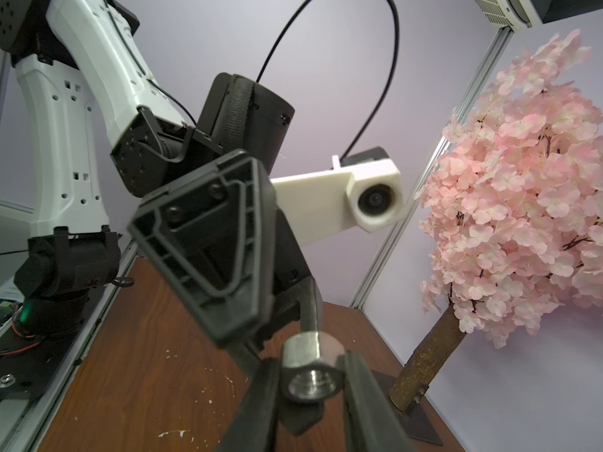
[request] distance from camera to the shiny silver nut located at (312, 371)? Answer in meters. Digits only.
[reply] 0.091
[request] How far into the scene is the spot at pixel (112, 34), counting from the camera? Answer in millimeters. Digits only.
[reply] 278
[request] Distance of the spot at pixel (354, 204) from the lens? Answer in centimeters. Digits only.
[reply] 16.5
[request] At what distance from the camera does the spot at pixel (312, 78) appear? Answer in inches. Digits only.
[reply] 27.3
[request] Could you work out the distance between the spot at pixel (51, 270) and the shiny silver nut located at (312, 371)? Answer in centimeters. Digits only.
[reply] 39.2
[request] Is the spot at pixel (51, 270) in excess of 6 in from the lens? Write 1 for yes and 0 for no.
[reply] 1
